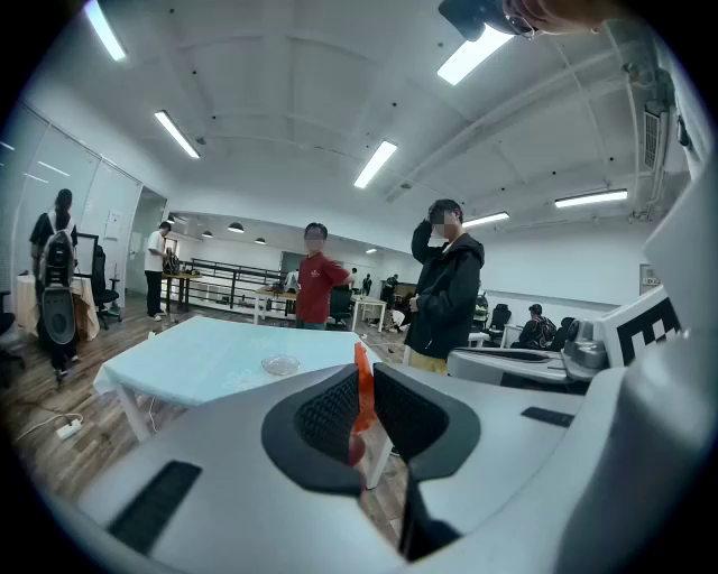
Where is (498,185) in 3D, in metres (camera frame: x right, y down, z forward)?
(2.570, -1.832, 2.386)

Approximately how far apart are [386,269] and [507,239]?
3.752 m

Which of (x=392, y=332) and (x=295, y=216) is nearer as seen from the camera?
(x=295, y=216)

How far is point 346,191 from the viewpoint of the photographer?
11.772 ft

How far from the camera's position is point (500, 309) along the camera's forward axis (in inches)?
142.06

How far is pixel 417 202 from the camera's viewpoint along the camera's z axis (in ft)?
12.738

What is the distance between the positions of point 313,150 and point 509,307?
5.739 m

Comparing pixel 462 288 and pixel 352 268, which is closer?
pixel 462 288

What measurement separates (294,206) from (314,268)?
252.7 cm

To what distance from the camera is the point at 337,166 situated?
122.05 inches

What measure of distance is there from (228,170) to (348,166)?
253.9cm

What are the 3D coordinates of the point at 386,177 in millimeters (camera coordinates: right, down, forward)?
(546, -2249, 3243)

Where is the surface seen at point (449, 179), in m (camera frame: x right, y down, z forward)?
(1.688, -1.981, 2.733)

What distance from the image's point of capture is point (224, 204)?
2711 millimetres

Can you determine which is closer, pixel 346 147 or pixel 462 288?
pixel 462 288

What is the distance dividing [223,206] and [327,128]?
97.52 inches

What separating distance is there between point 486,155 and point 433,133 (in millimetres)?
901

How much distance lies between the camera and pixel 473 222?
3.023 m

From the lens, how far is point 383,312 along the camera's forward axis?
3.804 metres

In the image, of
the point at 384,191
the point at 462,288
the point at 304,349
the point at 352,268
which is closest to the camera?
the point at 462,288

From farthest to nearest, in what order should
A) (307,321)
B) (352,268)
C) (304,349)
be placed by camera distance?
(352,268)
(307,321)
(304,349)

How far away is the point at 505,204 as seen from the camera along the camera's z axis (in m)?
2.812

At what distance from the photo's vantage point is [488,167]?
2.098 meters
